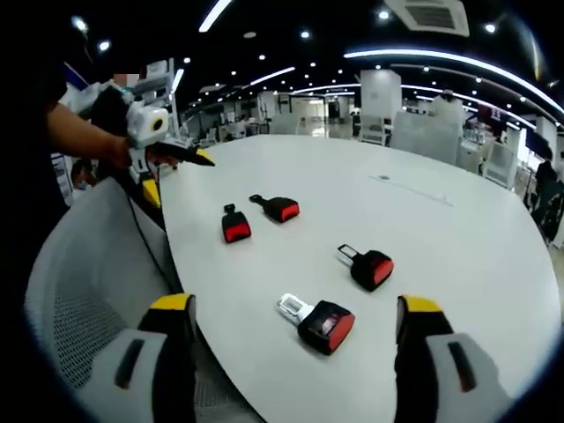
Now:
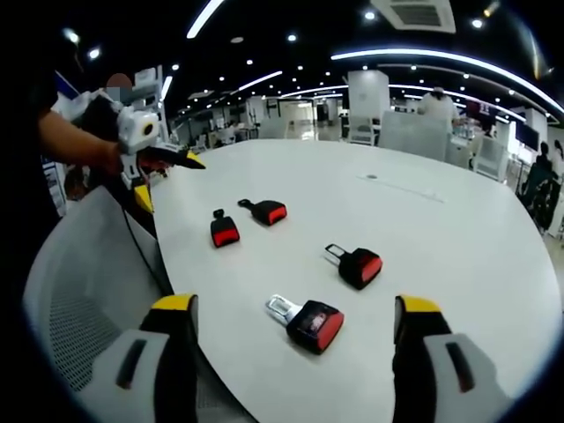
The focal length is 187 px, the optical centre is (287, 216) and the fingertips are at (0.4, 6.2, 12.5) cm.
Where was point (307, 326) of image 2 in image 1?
[318, 327]
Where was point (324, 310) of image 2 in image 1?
[336, 311]
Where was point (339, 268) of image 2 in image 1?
[351, 269]
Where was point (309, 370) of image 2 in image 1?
[317, 370]
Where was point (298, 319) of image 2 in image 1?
[309, 319]
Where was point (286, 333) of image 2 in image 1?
[297, 333]
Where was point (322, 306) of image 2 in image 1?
[335, 307]
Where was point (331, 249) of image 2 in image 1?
[344, 250]
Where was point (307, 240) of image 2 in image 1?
[320, 239]
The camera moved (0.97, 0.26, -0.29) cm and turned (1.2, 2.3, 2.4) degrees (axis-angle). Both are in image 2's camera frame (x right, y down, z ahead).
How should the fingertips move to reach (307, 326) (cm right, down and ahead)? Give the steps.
Same point in image 1: (318, 327)
Lens distortion: too large to triangulate
Estimated depth ≈ 15.9 cm
Right of the camera ≈ 1.9 cm
Down from the camera ≈ 10.9 cm
Offset = (right, down, depth) - fingertips = (1.9, 10.9, 15.9) - (0.4, 6.2, 12.5) = (1.5, 4.7, 3.4) cm
Would closing now pinch that exact spot? no
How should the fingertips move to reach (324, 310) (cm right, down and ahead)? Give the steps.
Same point in image 1: (336, 311)
Lens distortion: too large to triangulate
Estimated depth ≈ 17.1 cm
Right of the camera ≈ 3.8 cm
Down from the camera ≈ 9.7 cm
Offset = (right, down, depth) - fingertips = (3.8, 9.7, 17.1) - (0.4, 6.2, 12.5) = (3.4, 3.5, 4.6) cm
Would closing now pinch that exact spot? no
